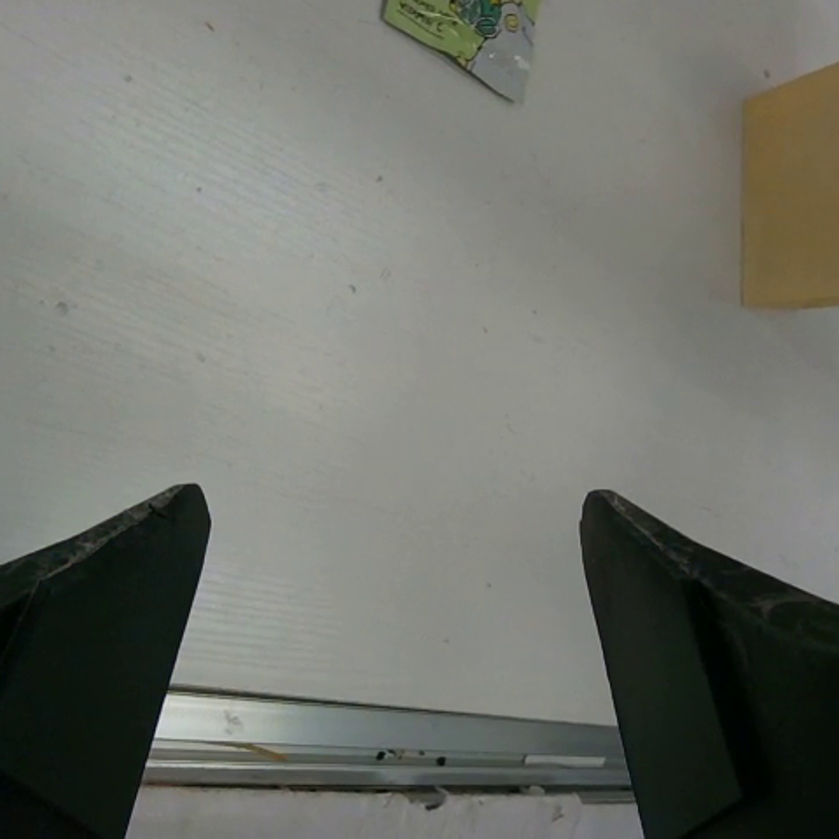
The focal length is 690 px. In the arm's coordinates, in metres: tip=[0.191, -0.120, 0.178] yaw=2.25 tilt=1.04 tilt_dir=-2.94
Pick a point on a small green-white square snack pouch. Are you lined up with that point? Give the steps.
Small green-white square snack pouch: pixel (485, 35)
Where the gripper would land if lowered vertically: (161, 465)
Error right in the image: about 0.157 m
Error up in the image: about 0.218 m
Image right, in the arm's axes = (cos(yaw), sin(yaw)) = (cos(2.25), sin(2.25)) = (-0.628, 0.778)
Image up, in the arm's axes = (-sin(yaw), cos(yaw)) = (-0.778, -0.628)
Move = error right * image right + error up * image up = 0.157 * (-0.628, 0.778) + 0.218 * (-0.778, -0.628) = (-0.268, -0.015) m
Goal = tip + move = (0.191, -0.120) + (-0.268, -0.015) = (-0.077, -0.135) m
Length of the move = sqrt((-0.268)^2 + (-0.015)^2) = 0.268 m
Lined up (within 0.02 m)? 0.268 >= 0.02, so no
